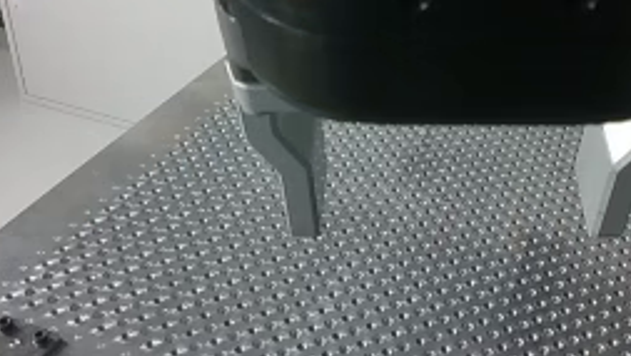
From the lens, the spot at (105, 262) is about 63.6 cm away.
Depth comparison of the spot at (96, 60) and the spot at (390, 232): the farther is the spot at (96, 60).
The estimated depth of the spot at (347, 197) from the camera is 71.8 cm.
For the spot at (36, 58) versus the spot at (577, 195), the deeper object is the spot at (36, 58).
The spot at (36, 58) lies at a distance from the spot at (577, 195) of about 166.1 cm.
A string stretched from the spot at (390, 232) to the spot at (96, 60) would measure 146.0 cm.
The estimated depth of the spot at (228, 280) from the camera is 62.1 cm.
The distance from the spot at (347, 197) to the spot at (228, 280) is 15.3 cm.
